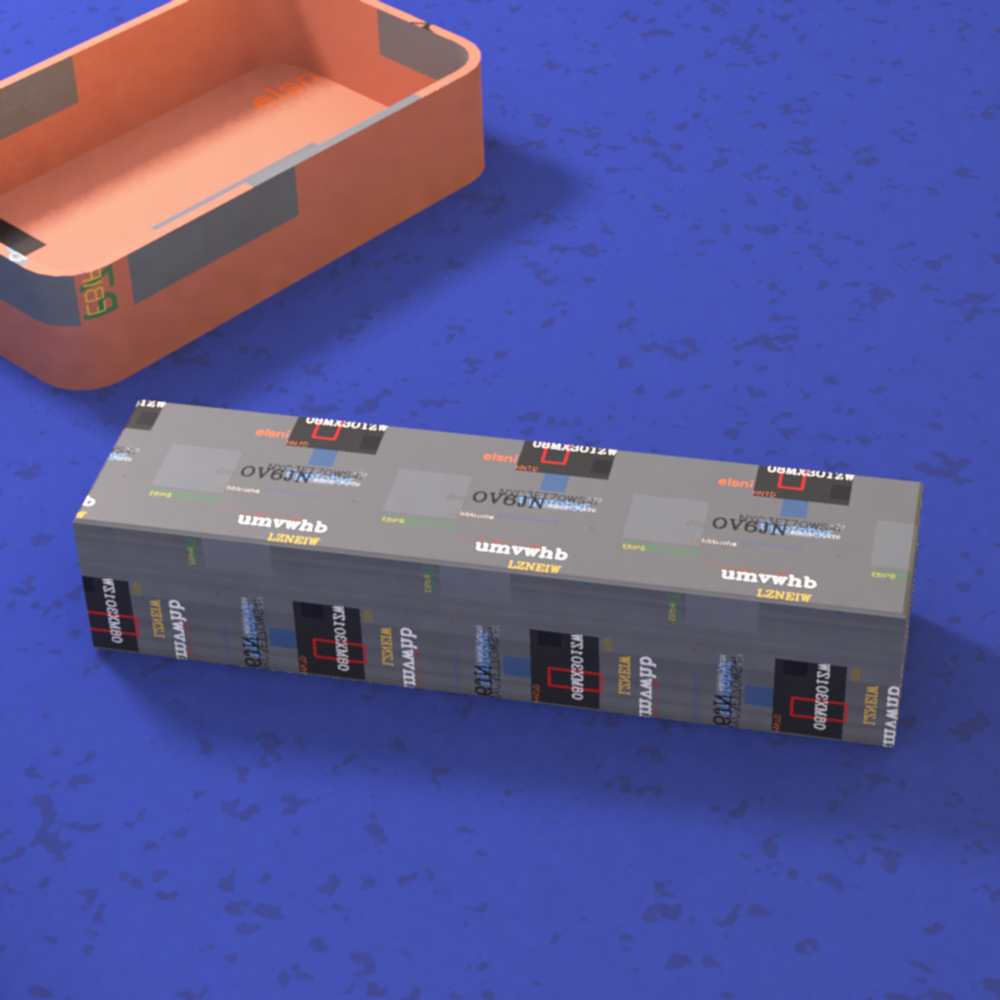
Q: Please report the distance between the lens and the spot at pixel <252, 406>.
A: It's 630 mm away.
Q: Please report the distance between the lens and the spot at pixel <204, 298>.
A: It's 650 mm away.
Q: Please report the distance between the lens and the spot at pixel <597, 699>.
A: It's 537 mm away.
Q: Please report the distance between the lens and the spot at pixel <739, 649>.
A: It's 520 mm away.
